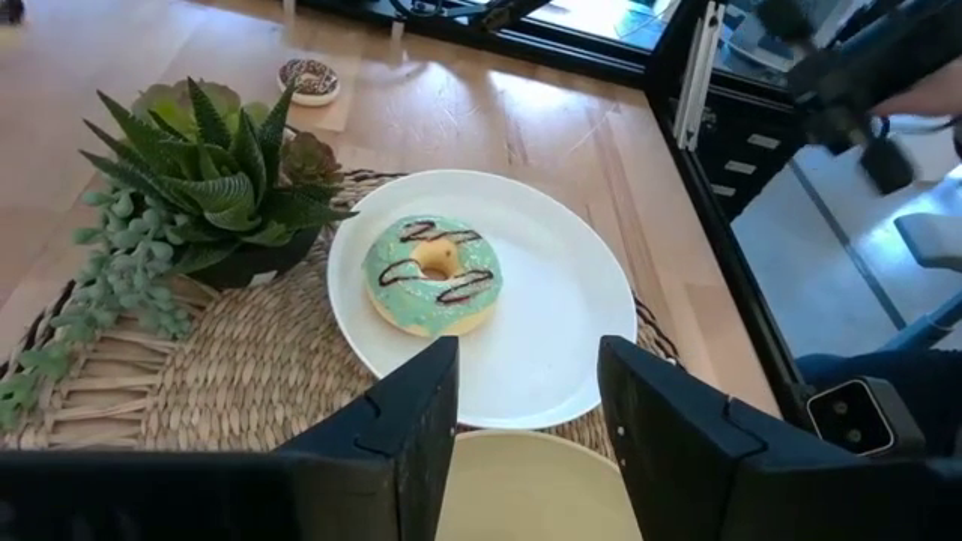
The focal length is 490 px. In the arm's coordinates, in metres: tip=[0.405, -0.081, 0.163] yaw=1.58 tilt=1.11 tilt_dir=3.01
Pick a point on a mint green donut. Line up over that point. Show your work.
Mint green donut: at (436, 274)
Going straight down, the gripper lands: below the picture
Offset right in the picture ≈ -0.005 m
Offset up in the picture ≈ 0.141 m
Picture right, in the arm's axes = (cos(yaw), sin(yaw)) = (cos(1.58), sin(1.58)) = (-0.009, 1.000)
Picture up, in the arm's axes = (-sin(yaw), cos(yaw)) = (-1.000, -0.009)
Move = offset right × picture right + offset up × picture up = -0.005 × (-0.009, 1.000) + 0.141 × (-1.000, -0.009) = (-0.141, -0.006) m
Target = tip + move = (0.405, -0.081) + (-0.141, -0.006) = (0.264, -0.087) m
Distance to move = √((-0.141)² + (-0.006)²) = 0.141 m
Lined up before moving (within 0.02 m)? 0.141 ≥ 0.02, so no
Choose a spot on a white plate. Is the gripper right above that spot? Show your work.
White plate: at (565, 314)
Going straight down, the gripper lands: below the picture
Offset right in the picture ≈ 0.089 m
Offset up in the picture ≈ 0.145 m
Picture right, in the arm's axes = (cos(yaw), sin(yaw)) = (cos(1.58), sin(1.58)) = (-0.009, 1.000)
Picture up, in the arm's axes = (-sin(yaw), cos(yaw)) = (-1.000, -0.009)
Move = offset right × picture right + offset up × picture up = 0.089 × (-0.009, 1.000) + 0.145 × (-1.000, -0.009) = (-0.146, 0.088) m
Target = tip + move = (0.405, -0.081) + (-0.146, 0.088) = (0.259, 0.007) m
Distance to move = √((-0.146)² + 0.088²) = 0.170 m
Lined up (within 0.02 m)? 0.170 ≥ 0.02, so no
